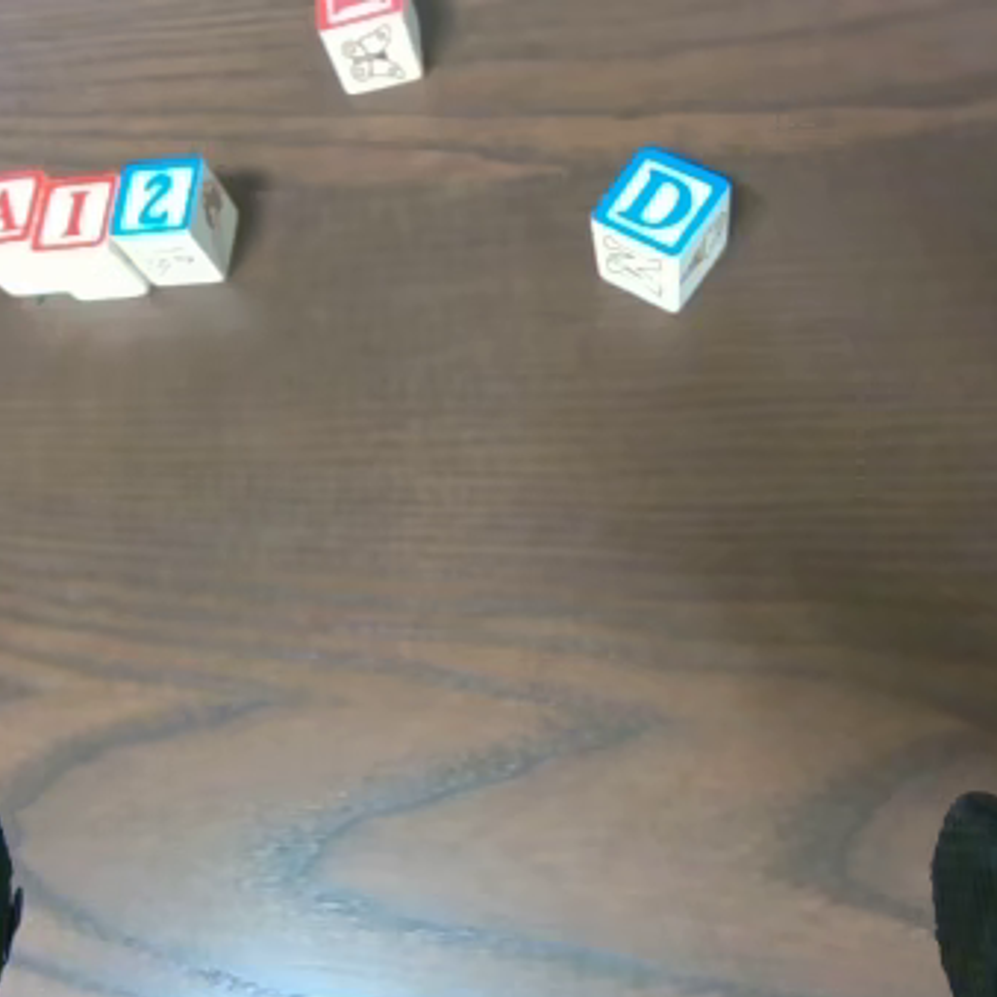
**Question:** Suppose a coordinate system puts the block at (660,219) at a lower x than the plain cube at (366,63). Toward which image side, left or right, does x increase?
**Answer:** left

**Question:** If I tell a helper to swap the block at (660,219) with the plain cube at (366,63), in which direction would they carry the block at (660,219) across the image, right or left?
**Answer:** left

